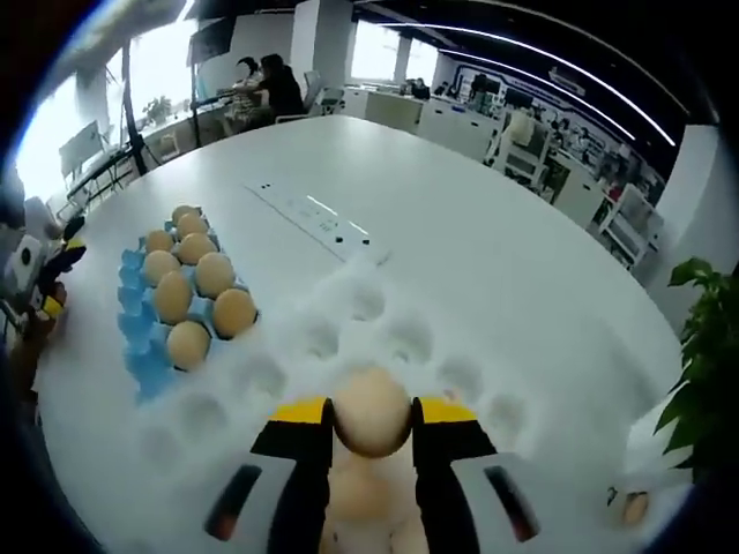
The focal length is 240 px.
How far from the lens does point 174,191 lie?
1.181ft

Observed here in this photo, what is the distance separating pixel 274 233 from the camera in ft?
0.96

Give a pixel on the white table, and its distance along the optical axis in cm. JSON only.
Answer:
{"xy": [484, 219], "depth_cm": 39.1}

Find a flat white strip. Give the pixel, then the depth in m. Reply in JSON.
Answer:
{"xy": [314, 217], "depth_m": 0.324}

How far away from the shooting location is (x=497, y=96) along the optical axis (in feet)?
11.19

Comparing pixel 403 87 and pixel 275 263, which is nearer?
pixel 275 263

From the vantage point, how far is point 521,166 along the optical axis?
59.79 inches

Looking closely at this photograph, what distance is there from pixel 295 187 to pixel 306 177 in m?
0.05

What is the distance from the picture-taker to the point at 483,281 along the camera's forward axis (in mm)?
285

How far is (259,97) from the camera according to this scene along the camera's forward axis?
1678 millimetres

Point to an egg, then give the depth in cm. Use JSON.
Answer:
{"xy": [372, 410], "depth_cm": 9.4}

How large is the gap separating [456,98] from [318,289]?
21.076ft

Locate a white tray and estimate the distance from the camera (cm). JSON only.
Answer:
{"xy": [346, 346], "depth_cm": 17.6}

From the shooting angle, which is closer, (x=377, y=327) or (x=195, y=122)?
(x=377, y=327)

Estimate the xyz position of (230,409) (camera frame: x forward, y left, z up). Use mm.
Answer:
(130, 96, -83)

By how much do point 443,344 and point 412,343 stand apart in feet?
0.09

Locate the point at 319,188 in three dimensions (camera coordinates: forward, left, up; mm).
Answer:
(381, 90, 166)

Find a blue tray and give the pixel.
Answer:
[144, 334]

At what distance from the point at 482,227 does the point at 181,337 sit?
42.3 cm

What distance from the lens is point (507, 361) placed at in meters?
0.21

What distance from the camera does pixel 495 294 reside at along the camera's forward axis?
27.1 cm

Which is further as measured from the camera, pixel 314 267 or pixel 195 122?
pixel 195 122
